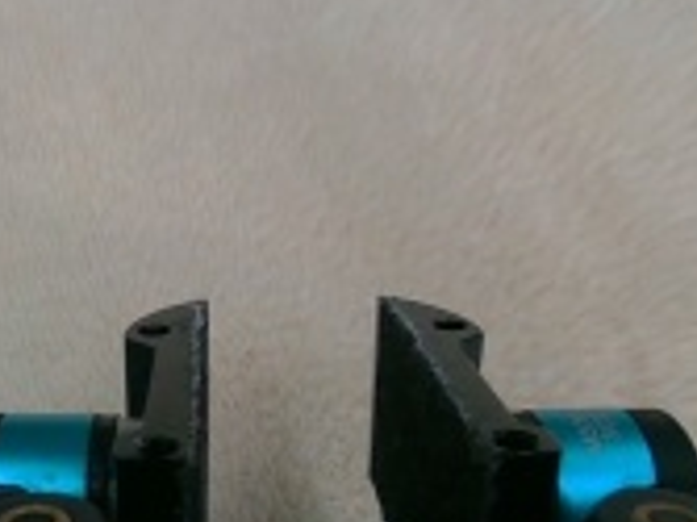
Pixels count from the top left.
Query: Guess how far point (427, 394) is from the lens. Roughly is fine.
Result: Approx. 0.09 m.
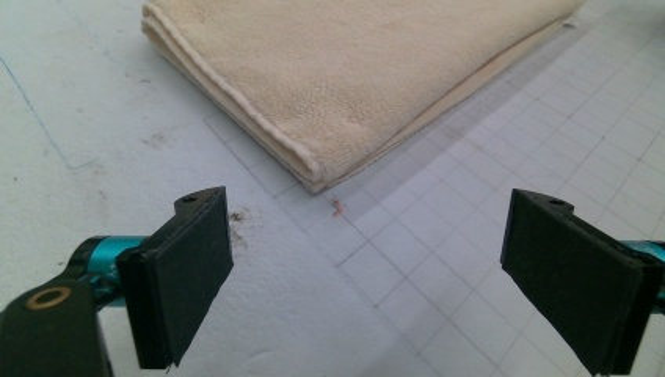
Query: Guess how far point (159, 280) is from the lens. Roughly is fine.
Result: Approx. 0.06 m.
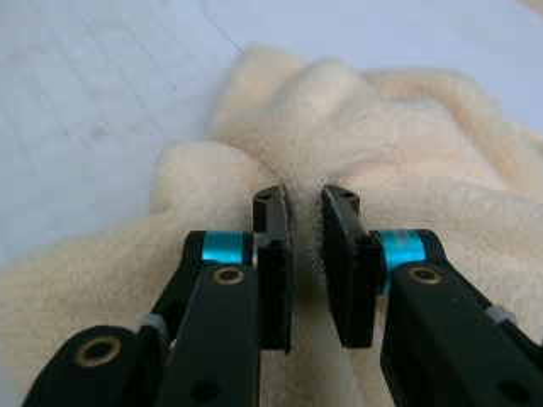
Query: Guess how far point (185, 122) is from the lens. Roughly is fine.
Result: Approx. 0.22 m.
